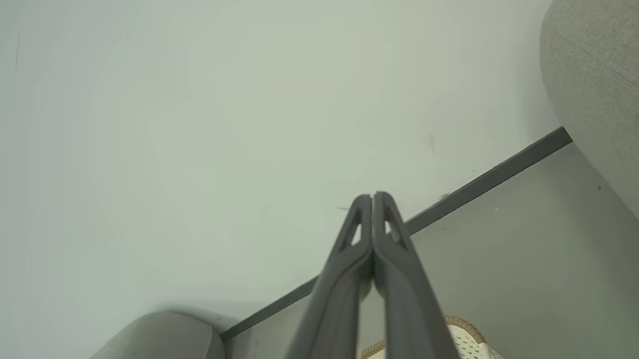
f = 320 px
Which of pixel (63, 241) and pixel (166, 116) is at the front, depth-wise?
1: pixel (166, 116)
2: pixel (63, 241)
1
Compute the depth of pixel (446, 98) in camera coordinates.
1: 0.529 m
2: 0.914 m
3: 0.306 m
1
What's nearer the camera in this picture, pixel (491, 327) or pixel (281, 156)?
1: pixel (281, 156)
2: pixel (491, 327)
2
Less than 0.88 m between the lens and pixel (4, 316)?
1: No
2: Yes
1
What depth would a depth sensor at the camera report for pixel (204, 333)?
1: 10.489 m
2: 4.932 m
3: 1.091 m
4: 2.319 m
3
